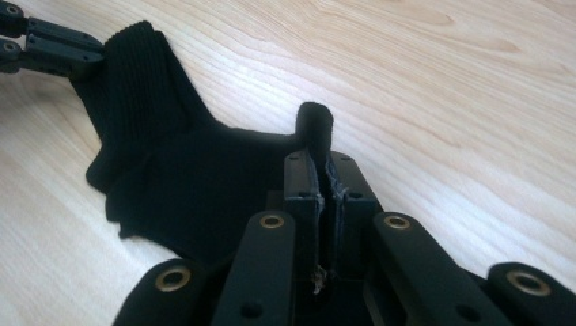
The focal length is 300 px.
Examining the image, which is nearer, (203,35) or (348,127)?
(348,127)

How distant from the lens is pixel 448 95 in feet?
0.669

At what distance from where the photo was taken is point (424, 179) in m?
0.183

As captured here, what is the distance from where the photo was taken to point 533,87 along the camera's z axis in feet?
0.667

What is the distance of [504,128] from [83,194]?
0.278 metres

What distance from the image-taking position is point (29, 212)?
0.611 feet

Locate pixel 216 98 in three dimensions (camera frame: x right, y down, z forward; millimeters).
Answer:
(-50, -46, 210)

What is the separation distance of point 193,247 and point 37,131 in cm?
14.7

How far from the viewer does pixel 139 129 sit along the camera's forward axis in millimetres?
198

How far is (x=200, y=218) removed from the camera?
0.579ft

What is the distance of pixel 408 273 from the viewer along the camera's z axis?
0.056 meters

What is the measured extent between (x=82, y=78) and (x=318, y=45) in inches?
6.70

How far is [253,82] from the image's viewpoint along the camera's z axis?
0.214 meters

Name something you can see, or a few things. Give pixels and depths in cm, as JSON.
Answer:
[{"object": "sock", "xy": [184, 178], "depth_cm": 18.6}]

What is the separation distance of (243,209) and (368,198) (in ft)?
0.364

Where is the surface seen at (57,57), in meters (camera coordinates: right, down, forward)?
(-0.143, -0.065, 0.182)

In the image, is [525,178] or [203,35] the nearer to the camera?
[525,178]
